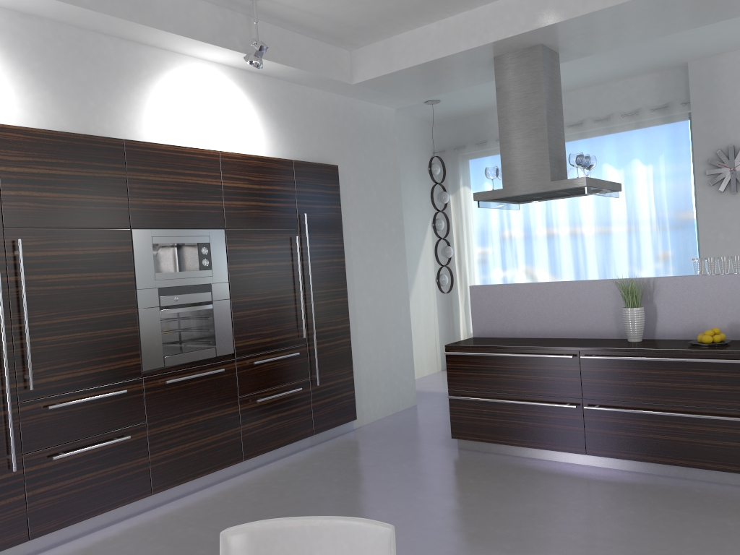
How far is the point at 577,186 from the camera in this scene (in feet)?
16.4

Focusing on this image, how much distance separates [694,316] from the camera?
4.47 metres

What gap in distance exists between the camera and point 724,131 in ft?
22.4

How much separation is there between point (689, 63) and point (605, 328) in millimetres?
3842

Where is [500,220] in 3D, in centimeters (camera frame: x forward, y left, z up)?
(851, -173, 76)

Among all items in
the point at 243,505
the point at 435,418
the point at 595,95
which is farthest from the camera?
the point at 595,95

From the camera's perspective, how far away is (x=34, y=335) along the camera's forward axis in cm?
376

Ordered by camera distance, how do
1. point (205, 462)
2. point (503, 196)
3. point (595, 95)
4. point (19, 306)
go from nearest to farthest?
point (19, 306) < point (205, 462) < point (503, 196) < point (595, 95)

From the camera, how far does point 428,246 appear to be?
888cm

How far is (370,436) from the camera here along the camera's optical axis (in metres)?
5.80

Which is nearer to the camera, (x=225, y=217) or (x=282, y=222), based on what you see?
(x=225, y=217)

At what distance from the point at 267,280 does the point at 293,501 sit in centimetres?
178

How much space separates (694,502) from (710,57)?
5.10 meters

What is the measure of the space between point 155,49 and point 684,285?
4.10 meters

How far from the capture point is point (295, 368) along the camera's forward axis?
5.43 m

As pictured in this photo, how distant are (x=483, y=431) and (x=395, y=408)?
176 cm

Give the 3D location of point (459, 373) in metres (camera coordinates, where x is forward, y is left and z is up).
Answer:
(5.11, -0.72, -0.77)

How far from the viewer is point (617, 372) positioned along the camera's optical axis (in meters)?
4.35

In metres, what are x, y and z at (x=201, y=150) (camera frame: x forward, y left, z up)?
(4.78, 1.25, 0.95)

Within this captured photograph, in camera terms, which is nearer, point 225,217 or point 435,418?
point 225,217

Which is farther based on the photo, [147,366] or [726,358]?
[147,366]

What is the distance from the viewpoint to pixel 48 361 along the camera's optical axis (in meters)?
3.81

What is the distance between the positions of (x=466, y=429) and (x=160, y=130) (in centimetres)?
324
